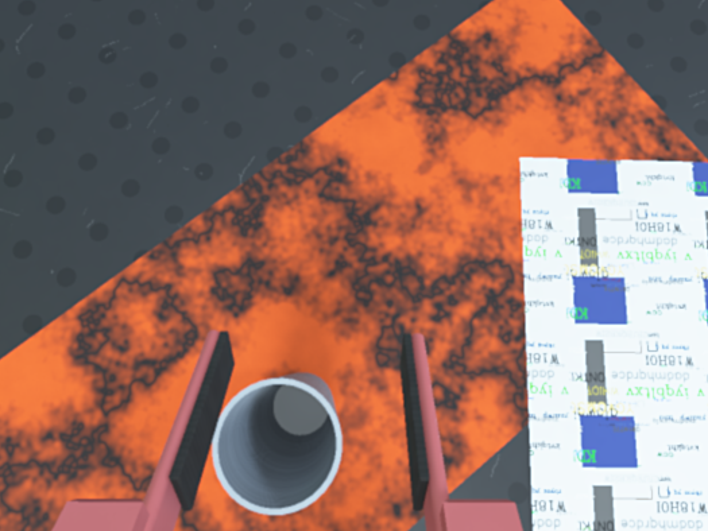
Q1. Which is farther from the spot the photo was taken from, pixel [496, 139] or the cup at [278, 444]? Answer in JSON.
A1. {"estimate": "pixel [496, 139]"}

Q2. 16 cm: is pixel [588, 387] farther than that from the camera? Answer in JSON.
A2. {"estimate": true}

Q3. What's the camera depth reading for pixel [151, 469], in centimetres? Answer in JSON.
A3. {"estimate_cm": 34.2}

Q4. If you stretched a string from the cup at [278, 444] straight to pixel [680, 70], how long would it be, in centimetres? Answer in JSON.
A4. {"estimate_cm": 45.7}

Q5. What's the depth of pixel [486, 252] in this frame, in centimetres? Answer in JSON.
A5. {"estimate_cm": 35.7}

